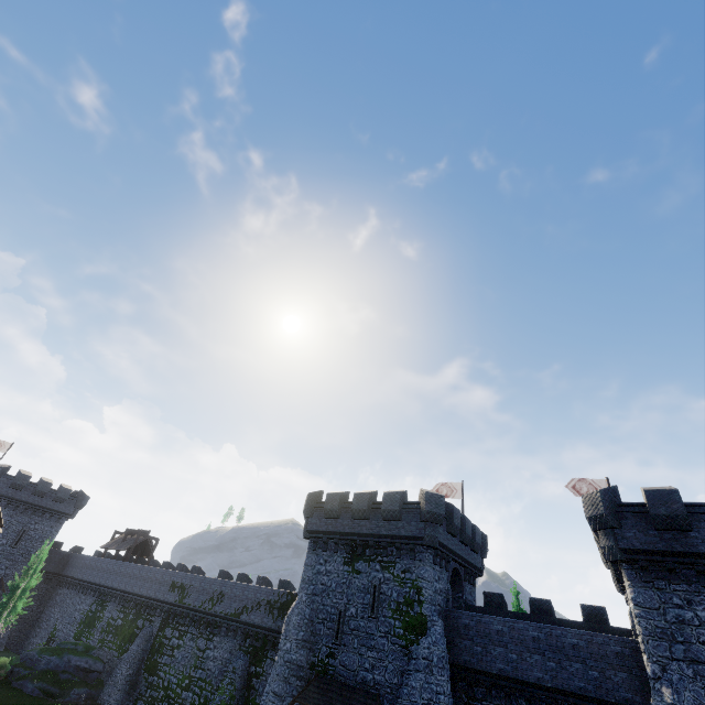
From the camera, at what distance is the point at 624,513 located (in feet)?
58.9

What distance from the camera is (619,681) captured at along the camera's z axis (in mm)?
16953

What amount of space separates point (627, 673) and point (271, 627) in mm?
22955

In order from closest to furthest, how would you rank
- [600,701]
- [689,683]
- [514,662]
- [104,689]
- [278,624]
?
[689,683]
[600,701]
[514,662]
[278,624]
[104,689]

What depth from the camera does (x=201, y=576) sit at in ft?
112

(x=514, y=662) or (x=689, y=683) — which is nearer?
(x=689, y=683)

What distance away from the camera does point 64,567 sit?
4762 centimetres

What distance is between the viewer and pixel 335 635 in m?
22.2

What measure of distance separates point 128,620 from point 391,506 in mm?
33451

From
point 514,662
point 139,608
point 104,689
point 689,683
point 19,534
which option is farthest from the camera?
point 19,534

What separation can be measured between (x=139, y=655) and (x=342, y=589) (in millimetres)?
24062

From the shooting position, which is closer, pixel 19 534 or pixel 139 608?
pixel 139 608

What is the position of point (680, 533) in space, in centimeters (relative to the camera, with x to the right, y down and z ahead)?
(1533, 847, 1648)

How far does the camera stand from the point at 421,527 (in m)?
22.9

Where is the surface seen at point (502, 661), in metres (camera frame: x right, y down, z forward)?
(8.33, 17.12, 19.53)

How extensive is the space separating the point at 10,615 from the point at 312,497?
35.4 metres

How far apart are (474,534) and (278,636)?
16895 millimetres

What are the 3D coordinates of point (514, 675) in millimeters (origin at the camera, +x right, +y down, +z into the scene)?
(8729, 17369, 18938)

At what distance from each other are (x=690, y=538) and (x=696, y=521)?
856mm

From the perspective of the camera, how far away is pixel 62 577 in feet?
153

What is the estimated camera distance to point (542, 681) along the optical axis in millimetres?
18297

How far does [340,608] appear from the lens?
902 inches

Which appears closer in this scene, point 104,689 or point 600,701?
point 600,701
